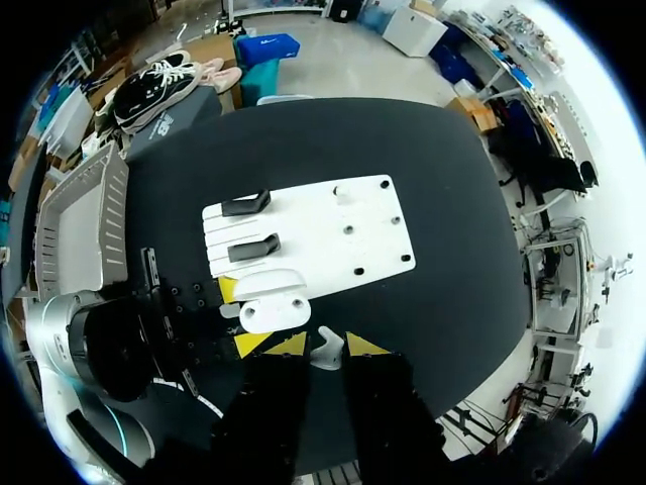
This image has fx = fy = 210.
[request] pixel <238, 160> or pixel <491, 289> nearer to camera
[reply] pixel <238, 160>
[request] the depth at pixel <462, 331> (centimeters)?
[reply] ~34.2 cm
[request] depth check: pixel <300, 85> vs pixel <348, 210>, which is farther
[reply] pixel <300, 85>
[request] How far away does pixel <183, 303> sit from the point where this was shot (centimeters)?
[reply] ~13.2 cm
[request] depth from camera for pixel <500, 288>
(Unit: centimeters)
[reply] ~37.6 cm
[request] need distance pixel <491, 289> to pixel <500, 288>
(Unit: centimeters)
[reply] ~4.4 cm
